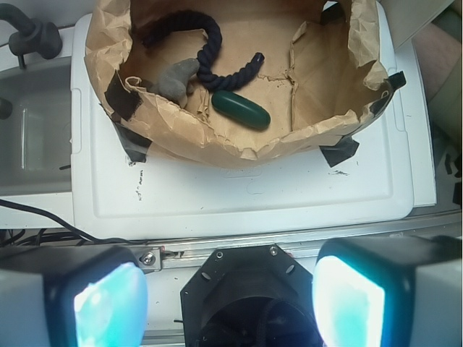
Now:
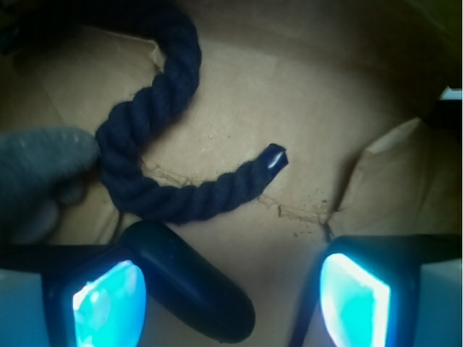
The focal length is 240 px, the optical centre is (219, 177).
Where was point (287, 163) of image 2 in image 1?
[264, 58]
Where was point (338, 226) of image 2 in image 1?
[293, 75]
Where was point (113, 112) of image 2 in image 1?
[198, 53]
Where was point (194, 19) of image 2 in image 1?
[212, 17]
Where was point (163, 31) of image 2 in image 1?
[204, 24]
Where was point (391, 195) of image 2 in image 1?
[313, 58]
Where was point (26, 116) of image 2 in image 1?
[160, 72]
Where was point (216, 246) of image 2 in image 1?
[247, 98]
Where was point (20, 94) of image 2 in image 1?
[154, 64]
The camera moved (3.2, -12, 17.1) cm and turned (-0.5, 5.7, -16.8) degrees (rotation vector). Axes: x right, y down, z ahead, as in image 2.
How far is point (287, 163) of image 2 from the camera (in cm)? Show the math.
In image 1: (264, 58)
Lens distortion: small
With the camera's turn undone = (264, 58) rotated by (0.5, -5.7, 16.8) degrees = (272, 72)
Parallax in y = 72 − 163 = -91 px
Pixels from centre = 72 − 177 = -105 px
Depth = (focal length × move down − pixels from centre × move ahead) / parallax = (240 × (-12) − (-105) × 17.1) / (-91) = (-2880 − (-1795.5)) / (-91) = -1084.5 / (-91) = 11.9 cm
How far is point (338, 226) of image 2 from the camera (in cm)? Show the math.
In image 1: (293, 75)
Lens distortion: small
With the camera's turn undone = (293, 75) rotated by (0.5, -5.7, 16.8) degrees = (294, 97)
Parallax in y = 97 − 226 = -129 px
Pixels from centre = 97 − 177 = -80 px
Depth = (focal length × move down − pixels from centre × move ahead) / parallax = (240 × (-12) − (-80) × 17.1) / (-129) = (-2880 − (-1368)) / (-129) = -1512 / (-129) = 11.7 cm
